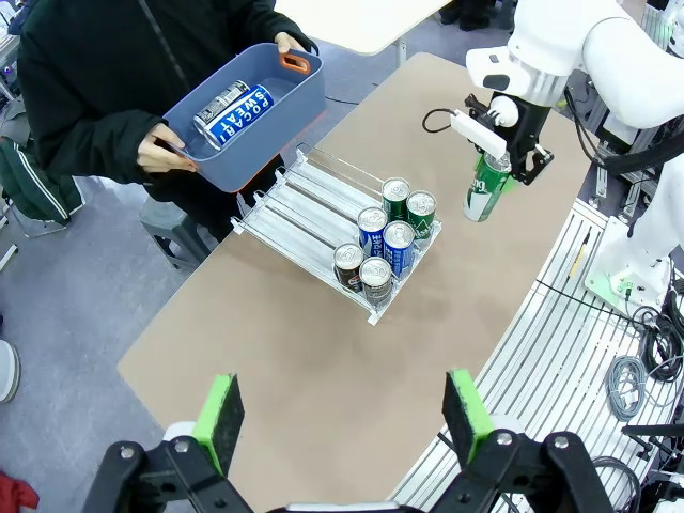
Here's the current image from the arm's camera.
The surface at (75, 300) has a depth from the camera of 1.835 m.
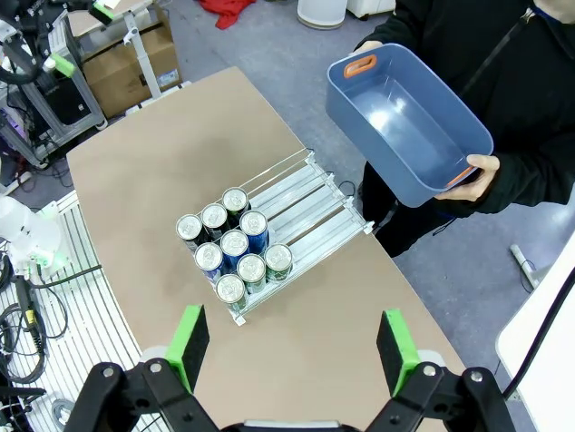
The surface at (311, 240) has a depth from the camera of 0.738 m.
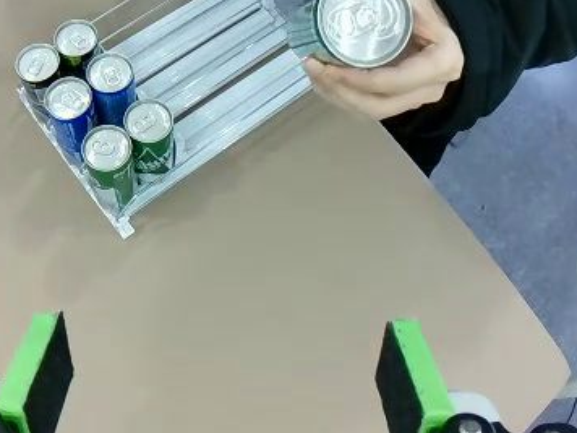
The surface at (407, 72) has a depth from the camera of 0.390 m.
